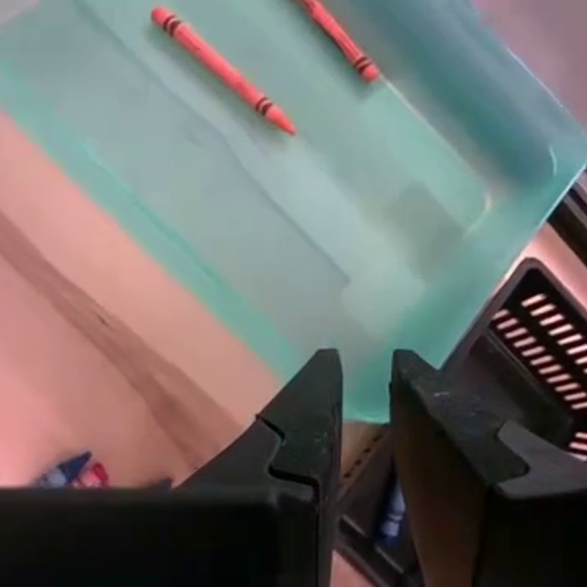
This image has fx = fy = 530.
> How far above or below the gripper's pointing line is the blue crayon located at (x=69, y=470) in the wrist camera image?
down: 8.5 centimeters
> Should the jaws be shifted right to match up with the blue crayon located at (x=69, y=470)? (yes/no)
no
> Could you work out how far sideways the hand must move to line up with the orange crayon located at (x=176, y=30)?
left: 8.5 centimeters
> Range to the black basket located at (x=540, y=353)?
27.8 centimeters
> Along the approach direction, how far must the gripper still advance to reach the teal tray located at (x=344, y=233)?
17.4 centimeters
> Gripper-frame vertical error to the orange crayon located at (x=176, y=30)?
up: 8.4 centimeters
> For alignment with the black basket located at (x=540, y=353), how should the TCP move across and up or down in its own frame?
right: 10.3 centimeters and down: 7.3 centimeters
